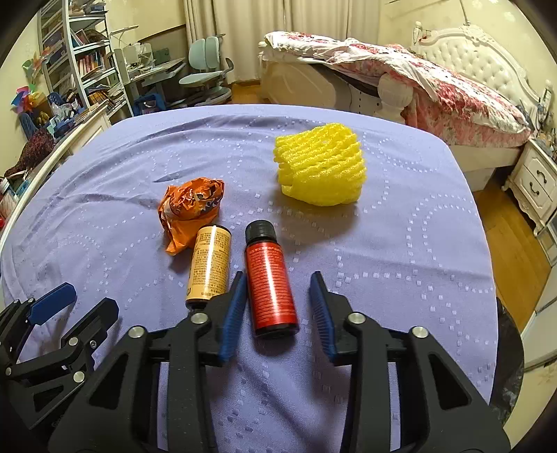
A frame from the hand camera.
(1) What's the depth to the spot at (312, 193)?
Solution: ~0.133 m
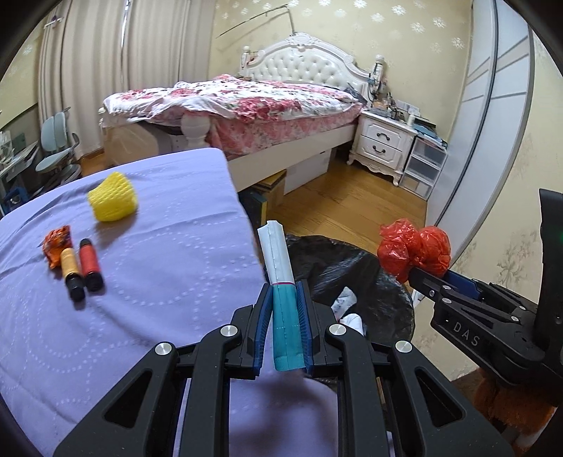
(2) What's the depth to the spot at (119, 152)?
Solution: ~1.212 m
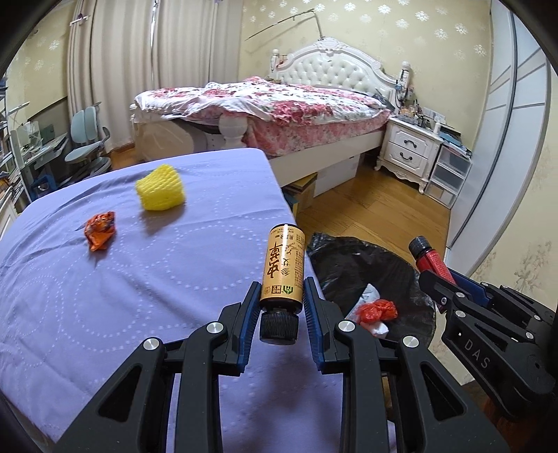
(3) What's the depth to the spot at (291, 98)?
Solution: ~0.892 m
